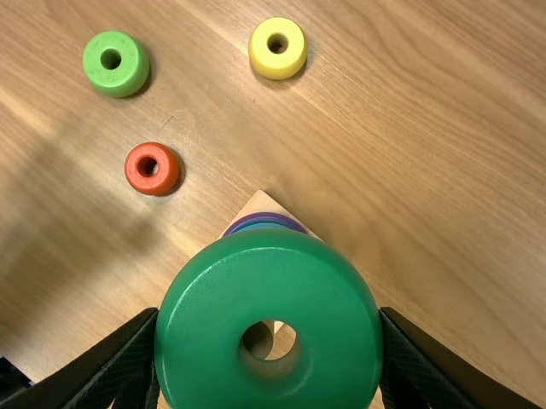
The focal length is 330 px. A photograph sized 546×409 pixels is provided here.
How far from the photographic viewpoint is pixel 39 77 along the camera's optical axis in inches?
11.49

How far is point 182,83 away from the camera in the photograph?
0.289 m

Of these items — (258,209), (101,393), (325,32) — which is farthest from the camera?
(325,32)

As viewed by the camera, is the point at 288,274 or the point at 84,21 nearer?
the point at 288,274

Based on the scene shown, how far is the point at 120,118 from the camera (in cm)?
29.0

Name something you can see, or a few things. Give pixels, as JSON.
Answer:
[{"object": "dark green ring", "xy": [269, 282]}]

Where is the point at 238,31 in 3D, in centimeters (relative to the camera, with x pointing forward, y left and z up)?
(28.8, 2.5, 15.2)

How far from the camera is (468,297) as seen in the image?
0.278 m

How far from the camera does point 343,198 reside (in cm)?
28.3

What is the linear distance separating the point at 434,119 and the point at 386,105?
0.142 ft

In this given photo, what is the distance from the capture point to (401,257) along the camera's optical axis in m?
0.281

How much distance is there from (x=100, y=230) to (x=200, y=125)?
127 millimetres

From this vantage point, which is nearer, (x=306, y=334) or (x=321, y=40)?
(x=306, y=334)

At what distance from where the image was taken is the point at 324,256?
3.12 inches

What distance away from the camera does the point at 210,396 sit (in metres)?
0.079

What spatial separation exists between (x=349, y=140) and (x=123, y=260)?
22.1cm

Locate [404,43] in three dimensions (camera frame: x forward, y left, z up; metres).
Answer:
(0.283, -0.118, 0.141)
